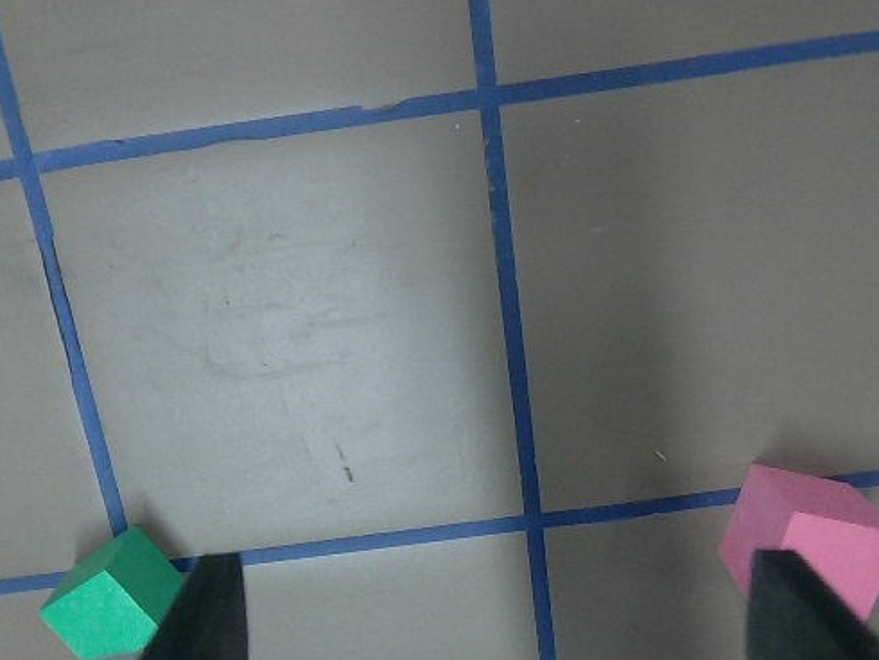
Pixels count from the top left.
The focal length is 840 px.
Please estimate how far the green cube lies ahead of the gripper tips along its pointing axis. No need to be exact. Tell me briefly. -> Around 255 mm forward.
The green cube is the target. How far do I shift sideways and vertically to align? No need to be exact. Tell me briefly. -> That's 190 mm left and 146 mm down.
